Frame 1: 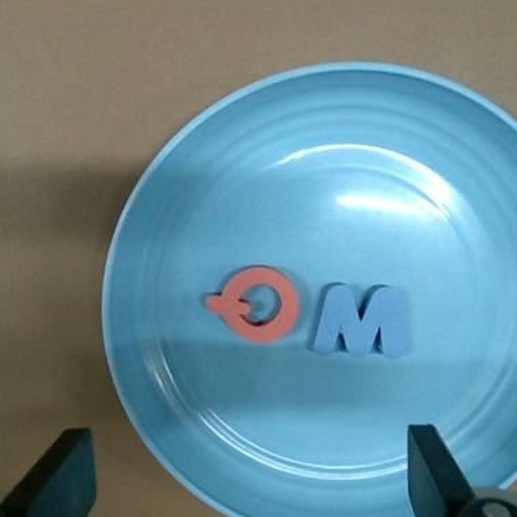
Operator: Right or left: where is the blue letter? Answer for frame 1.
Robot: Right.
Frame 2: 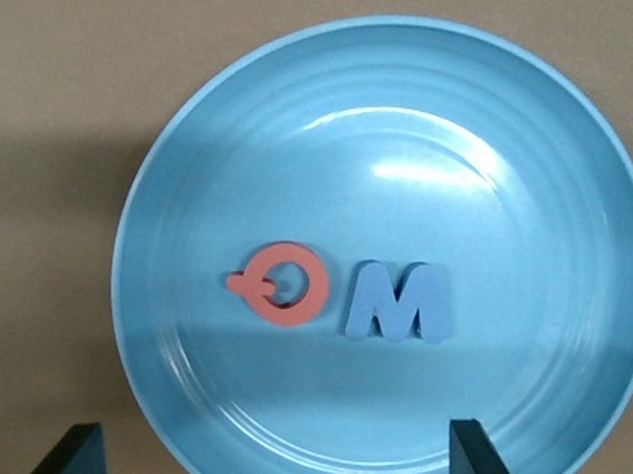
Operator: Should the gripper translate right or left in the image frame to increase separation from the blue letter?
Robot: Left.
